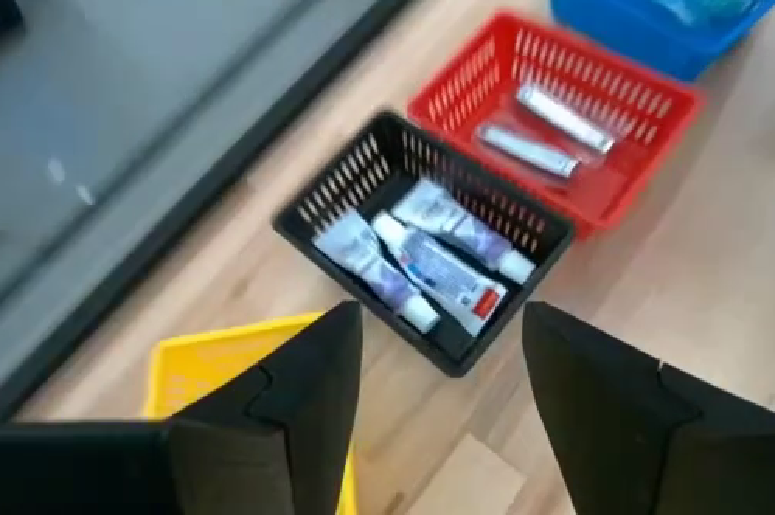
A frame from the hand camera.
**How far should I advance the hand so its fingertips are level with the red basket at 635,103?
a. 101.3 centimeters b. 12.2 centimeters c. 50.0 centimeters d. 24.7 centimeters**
d

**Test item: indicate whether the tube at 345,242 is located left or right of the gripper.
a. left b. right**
a

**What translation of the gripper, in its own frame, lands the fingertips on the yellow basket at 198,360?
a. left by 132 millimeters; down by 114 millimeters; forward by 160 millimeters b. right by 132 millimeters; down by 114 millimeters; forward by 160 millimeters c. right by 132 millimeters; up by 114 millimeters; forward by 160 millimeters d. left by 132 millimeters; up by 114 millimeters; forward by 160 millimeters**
a

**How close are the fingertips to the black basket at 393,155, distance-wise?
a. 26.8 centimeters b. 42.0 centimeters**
a

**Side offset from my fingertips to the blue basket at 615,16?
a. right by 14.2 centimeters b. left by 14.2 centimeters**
a

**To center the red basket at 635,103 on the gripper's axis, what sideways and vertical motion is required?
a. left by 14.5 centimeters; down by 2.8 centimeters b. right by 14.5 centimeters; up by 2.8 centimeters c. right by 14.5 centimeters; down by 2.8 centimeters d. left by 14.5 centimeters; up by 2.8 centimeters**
b

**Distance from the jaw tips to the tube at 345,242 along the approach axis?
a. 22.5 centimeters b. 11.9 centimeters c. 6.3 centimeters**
a

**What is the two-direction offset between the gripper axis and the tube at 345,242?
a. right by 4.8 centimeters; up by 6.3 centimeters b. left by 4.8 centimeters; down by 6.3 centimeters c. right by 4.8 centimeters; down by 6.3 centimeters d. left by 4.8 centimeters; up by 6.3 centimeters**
b

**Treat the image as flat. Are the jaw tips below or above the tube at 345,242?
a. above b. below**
b

